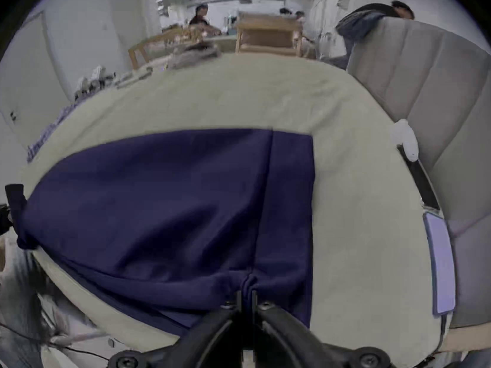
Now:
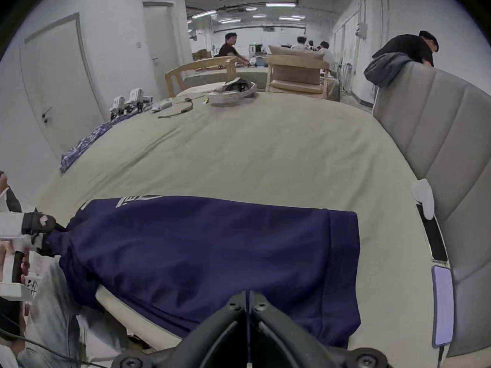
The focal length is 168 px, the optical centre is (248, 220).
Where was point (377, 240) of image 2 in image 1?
[346, 173]
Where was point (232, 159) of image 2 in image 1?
[176, 106]
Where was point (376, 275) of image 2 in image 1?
[348, 213]
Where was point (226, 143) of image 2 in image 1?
[175, 94]
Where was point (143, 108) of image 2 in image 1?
[105, 84]
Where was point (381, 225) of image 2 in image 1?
[351, 158]
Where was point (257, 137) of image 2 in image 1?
[208, 85]
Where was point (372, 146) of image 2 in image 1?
[342, 92]
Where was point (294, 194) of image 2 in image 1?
[238, 127]
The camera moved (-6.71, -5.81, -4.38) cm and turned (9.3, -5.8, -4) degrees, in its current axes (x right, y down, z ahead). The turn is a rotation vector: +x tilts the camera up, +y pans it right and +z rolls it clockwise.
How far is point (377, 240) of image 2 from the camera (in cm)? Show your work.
Match in image 1: (346, 173)
Lens distortion: too large to triangulate
Depth ≈ 23.8 cm
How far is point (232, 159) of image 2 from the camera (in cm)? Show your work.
Match in image 1: (176, 106)
Lens distortion: too large to triangulate
Depth ≈ 37.9 cm
